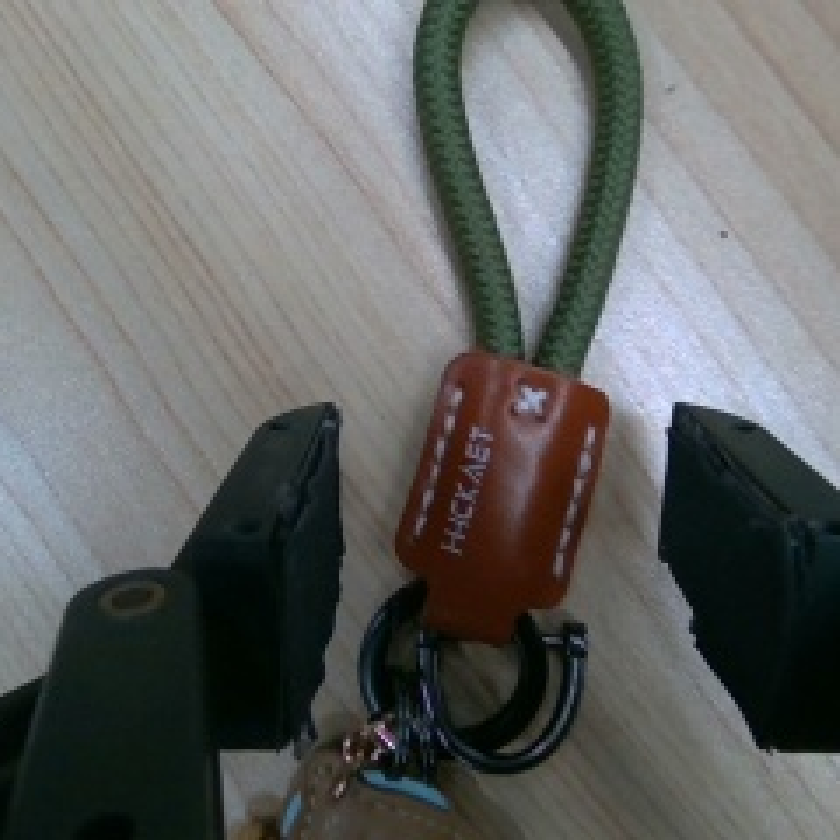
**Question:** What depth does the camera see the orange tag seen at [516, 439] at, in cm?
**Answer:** 10.5 cm.

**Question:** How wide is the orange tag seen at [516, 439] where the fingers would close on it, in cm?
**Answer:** 2.4 cm.

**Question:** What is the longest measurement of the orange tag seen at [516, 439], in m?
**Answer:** 0.038 m.

